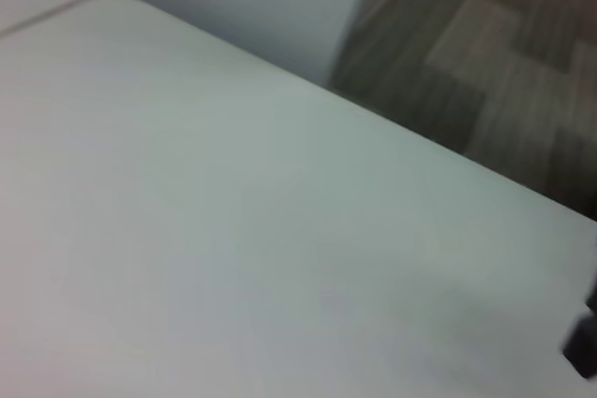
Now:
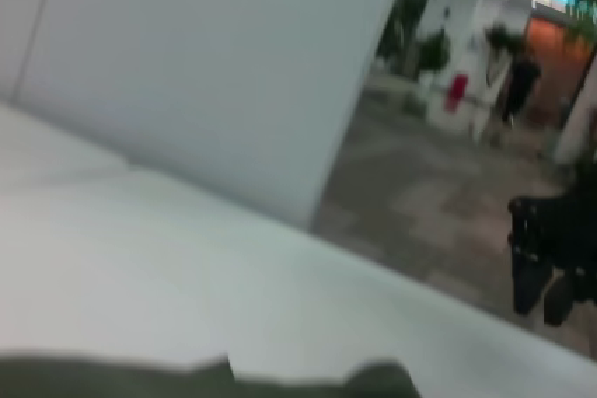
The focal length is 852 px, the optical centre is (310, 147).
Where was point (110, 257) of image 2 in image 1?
[50, 216]
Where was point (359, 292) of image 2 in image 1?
[403, 202]
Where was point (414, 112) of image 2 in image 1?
out of view
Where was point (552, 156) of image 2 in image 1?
out of view
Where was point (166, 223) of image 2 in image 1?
[139, 115]
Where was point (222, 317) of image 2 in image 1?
[213, 319]
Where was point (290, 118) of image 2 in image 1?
out of view
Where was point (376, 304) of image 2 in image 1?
[426, 225]
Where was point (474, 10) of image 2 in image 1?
out of view
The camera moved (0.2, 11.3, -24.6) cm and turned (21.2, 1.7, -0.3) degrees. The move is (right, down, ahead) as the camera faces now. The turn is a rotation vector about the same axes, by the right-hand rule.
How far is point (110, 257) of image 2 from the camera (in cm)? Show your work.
Match in image 1: (50, 216)
Lens distortion: small
Without the rotation = (50, 216) rotated by (-21.2, -1.7, 0.3) degrees = (-9, 560)
Parallax in y = 560 - 257 = 303 px
Pixels from centre = 560 - 147 = 413 px
Depth = (focal length * move down - pixels from centre * move ahead) / parallax = (852 * 11.3 - 413 * (-24.6)) / 303 = (9627.6 - (-10159.8)) / 303 = 19787.4 / 303 = 65.3 cm
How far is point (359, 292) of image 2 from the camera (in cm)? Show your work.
Match in image 1: (403, 202)
Lens distortion: small
Without the rotation = (403, 202) rotated by (-21.2, -1.7, 0.3) degrees = (384, 542)
Parallax in y = 542 - 292 = 250 px
Pixels from centre = 542 - 147 = 395 px
Depth = (focal length * move down - pixels from centre * move ahead) / parallax = (852 * 11.3 - 395 * (-24.6)) / 250 = (9627.6 - (-9717)) / 250 = 19344.6 / 250 = 77.4 cm
